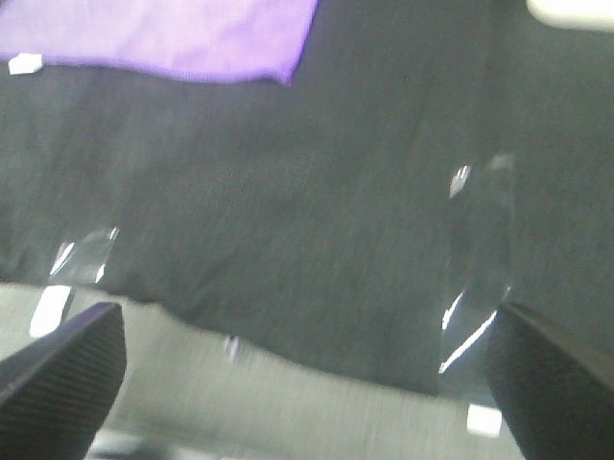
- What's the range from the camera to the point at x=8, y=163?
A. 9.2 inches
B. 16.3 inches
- B
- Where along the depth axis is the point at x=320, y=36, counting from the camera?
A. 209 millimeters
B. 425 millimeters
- B
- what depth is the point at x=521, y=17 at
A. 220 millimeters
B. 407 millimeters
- B
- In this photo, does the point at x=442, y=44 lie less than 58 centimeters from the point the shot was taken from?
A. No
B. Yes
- B
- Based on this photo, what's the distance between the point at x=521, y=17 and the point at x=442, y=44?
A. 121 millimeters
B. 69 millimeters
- B
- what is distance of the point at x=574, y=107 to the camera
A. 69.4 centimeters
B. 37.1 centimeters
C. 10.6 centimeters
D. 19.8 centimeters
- B
